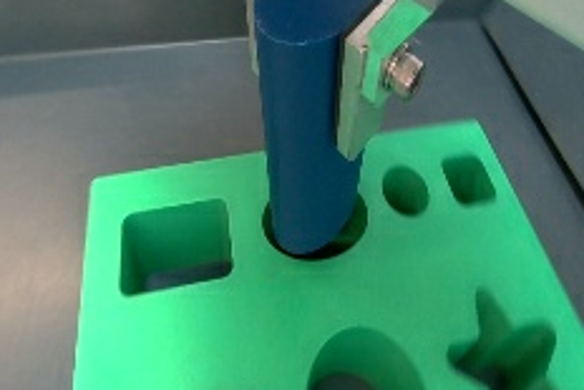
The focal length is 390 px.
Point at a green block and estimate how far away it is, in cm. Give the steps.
Location: (449, 305)
Opposite edges: (81, 309), (572, 309)
Apparent size = 572 − 81 = 491 px
Actual size ≈ 23.0 cm
Distance from the camera = focal length × actual size ÷ apparent size = 390 × 23.0 ÷ 491 = 18.3 cm
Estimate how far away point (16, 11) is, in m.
0.30
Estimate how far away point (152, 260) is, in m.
0.22
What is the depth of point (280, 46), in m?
0.11
